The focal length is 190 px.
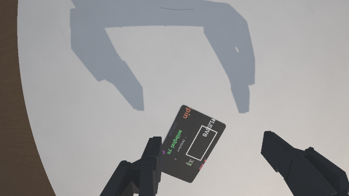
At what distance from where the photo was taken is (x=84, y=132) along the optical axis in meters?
0.210

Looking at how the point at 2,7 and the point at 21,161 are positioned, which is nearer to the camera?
the point at 2,7

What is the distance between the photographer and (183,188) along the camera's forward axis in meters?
0.217

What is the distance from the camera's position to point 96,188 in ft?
0.743

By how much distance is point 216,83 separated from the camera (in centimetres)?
19.0

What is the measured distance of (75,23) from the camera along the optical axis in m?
0.186

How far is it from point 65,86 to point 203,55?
16.5cm

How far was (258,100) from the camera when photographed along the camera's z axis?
0.191 meters

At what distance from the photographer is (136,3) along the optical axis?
17.9 centimetres

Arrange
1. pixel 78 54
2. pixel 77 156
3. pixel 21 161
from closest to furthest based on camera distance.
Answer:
pixel 78 54
pixel 77 156
pixel 21 161

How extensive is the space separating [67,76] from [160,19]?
128 mm

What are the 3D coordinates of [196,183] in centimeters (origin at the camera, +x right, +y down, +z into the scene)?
(2.7, 10.6, 21.4)

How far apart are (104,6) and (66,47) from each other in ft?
0.221

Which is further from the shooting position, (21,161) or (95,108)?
(21,161)

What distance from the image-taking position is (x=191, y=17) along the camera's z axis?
17.9 centimetres

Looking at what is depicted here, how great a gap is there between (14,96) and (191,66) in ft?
5.625

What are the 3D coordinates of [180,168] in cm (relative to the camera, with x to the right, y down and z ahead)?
(0.7, 8.4, 21.0)
